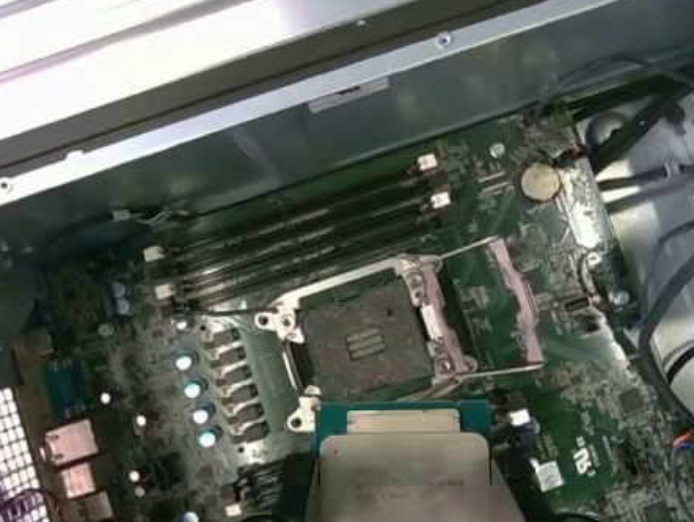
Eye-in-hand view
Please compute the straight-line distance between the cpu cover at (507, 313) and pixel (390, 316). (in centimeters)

6.2 centimeters

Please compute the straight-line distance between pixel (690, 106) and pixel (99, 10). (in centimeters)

33.7 centimeters

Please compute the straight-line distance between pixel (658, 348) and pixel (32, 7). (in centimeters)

40.3 centimeters

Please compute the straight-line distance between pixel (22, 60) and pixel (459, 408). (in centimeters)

32.9 centimeters

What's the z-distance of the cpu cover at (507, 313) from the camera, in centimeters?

32.4 centimeters

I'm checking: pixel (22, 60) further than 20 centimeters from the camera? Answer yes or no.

yes

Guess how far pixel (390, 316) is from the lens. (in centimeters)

32.3 centimeters

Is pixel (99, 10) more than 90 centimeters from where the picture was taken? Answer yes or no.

no

